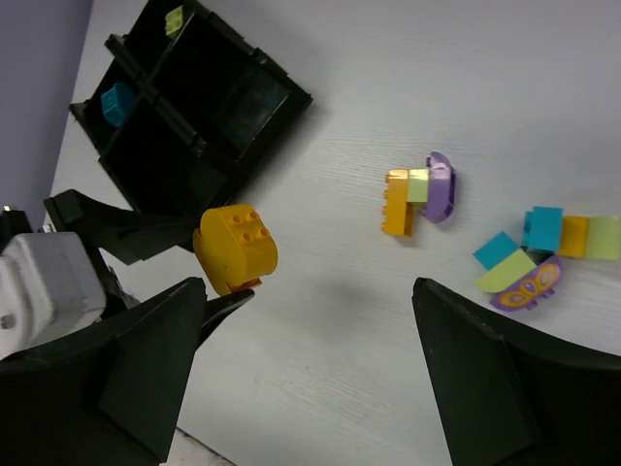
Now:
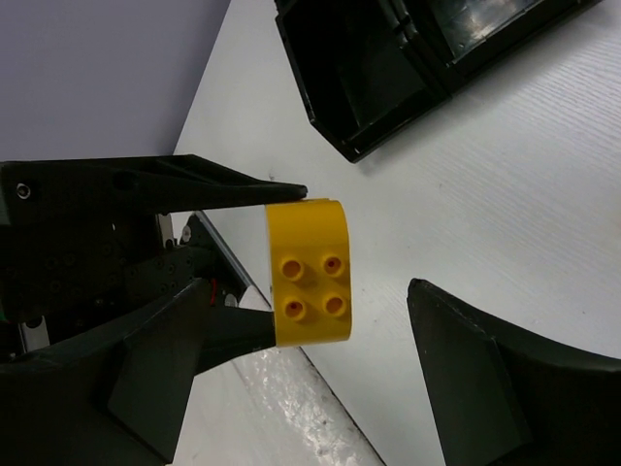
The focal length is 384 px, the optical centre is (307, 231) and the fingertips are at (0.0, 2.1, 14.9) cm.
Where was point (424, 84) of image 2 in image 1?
[226, 177]
